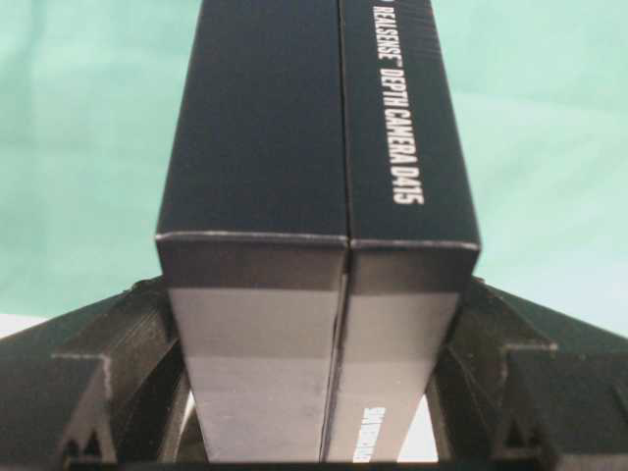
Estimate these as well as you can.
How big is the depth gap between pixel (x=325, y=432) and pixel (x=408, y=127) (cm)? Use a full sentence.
From the viewpoint, pixel (x=325, y=432) is farther than pixel (x=408, y=127) by approximately 3.8 cm.
